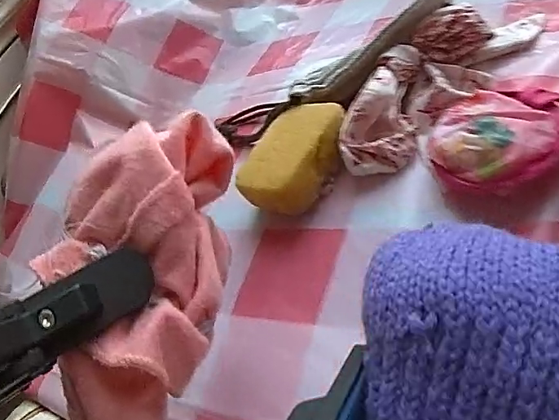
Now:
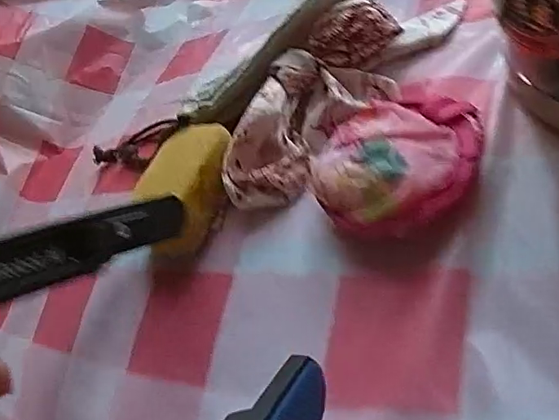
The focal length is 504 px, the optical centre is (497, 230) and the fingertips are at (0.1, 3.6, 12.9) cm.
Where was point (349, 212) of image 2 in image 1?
[464, 172]
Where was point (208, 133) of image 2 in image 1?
[323, 109]
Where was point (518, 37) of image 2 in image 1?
out of view
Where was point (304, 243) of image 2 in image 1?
[414, 202]
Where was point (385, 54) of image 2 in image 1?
[477, 55]
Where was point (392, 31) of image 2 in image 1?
[486, 35]
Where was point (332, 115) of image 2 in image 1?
[437, 100]
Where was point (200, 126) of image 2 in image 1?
[312, 104]
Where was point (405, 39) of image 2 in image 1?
[496, 43]
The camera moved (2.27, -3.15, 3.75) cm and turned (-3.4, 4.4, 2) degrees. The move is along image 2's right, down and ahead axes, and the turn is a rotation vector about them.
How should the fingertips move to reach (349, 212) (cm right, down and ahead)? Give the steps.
Same point in image 1: (464, 172)
Lens distortion: small
With the camera's turn undone = (464, 172) rotated by (3.4, -4.4, -2) degrees = (422, 143)
Disparity in x = 422 - 349 = 73 px
Pixels from centre = 422 - 497 = -75 px
Depth = (focal length · move right - pixels from centre · move ahead) / disparity = (504 · 2.27 - (-75) · 3.75) / 73 = (1144.08 - (-281.25)) / 73 = 1425.33 / 73 = 19.5 cm
Right of the camera ≈ -5.9 cm
Down from the camera ≈ -0.7 cm
Offset = (right, down, depth) - fingertips = (-5.9, -0.7, 19.5) - (0.1, 3.6, 12.9) = (-6.0, -4.3, 6.6) cm
If I closed now, would that point be between the fingertips? no
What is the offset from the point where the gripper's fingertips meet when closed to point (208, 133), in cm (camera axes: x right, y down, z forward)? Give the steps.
Same point in image 1: (323, 109)
Lens distortion: too large to triangulate
Depth by eye ≈ 21.5 cm
Right of the camera ≈ -14.2 cm
Down from the camera ≈ -4.7 cm
Offset = (right, down, depth) - fingertips = (-14.2, -4.7, 21.5) - (0.1, 3.6, 12.9) = (-14.3, -8.3, 8.6) cm
If I closed now, would that point be between the fingertips? no
